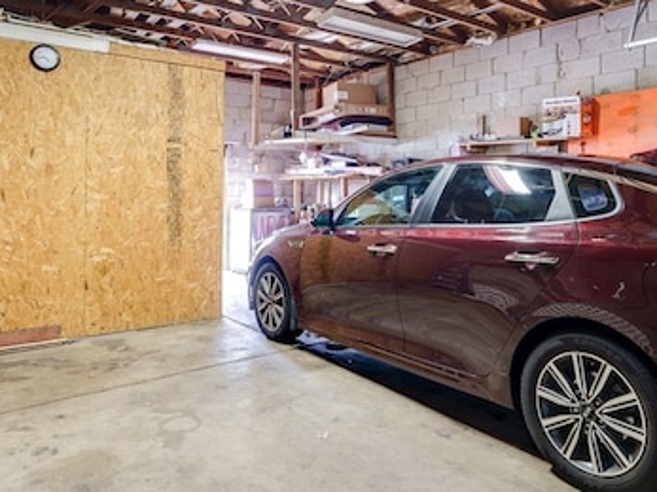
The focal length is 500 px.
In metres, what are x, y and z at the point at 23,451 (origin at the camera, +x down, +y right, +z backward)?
(0.87, -1.31, -2.36)

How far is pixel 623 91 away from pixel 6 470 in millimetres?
5225

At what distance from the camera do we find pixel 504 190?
2.33m

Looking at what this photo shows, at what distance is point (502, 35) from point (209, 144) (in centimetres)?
358

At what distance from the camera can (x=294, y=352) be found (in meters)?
3.64

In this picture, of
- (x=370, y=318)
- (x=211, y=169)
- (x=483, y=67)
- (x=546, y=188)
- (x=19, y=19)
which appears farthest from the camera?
(x=483, y=67)

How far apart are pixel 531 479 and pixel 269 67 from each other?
670 cm

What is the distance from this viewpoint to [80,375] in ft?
10.7

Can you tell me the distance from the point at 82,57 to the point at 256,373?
9.06 ft

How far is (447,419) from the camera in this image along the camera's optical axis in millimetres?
2596

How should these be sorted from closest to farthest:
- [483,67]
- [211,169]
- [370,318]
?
[370,318] < [211,169] < [483,67]

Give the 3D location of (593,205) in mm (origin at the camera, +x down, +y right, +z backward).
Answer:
(-168, 1055, -1943)

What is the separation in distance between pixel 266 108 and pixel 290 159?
0.93 meters

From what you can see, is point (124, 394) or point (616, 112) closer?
point (124, 394)

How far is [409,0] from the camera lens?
481 centimetres

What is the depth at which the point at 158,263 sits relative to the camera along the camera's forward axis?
14.2ft

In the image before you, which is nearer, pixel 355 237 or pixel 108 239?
pixel 355 237

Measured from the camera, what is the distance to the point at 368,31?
527 cm

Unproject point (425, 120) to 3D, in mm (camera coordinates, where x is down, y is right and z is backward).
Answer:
(-1701, 1296, -6525)

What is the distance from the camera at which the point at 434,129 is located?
639 cm

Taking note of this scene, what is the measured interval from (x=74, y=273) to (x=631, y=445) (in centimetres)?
374

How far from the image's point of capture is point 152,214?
4268 mm

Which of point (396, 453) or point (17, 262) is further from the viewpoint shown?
point (17, 262)
